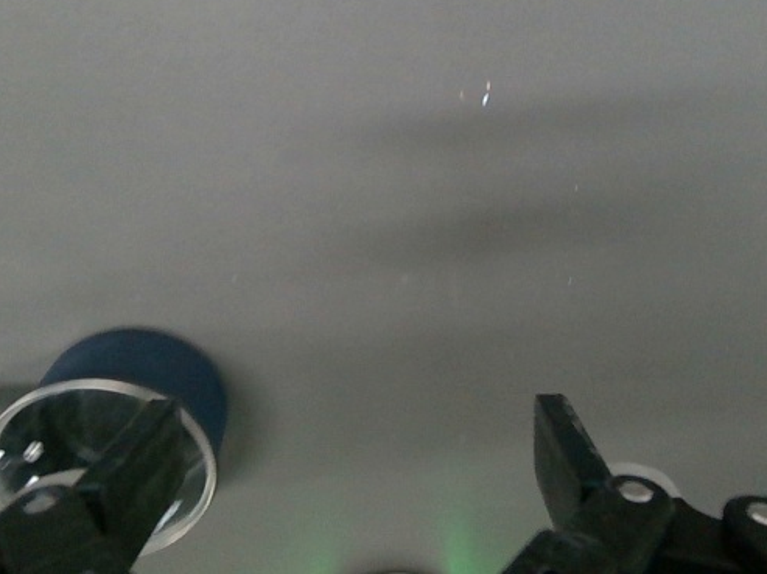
fingers to the blue saucepan located at (x=171, y=366) forward along the approach axis: 0.32 m
side shift to align with the blue saucepan located at (x=171, y=366): left: 0.18 m
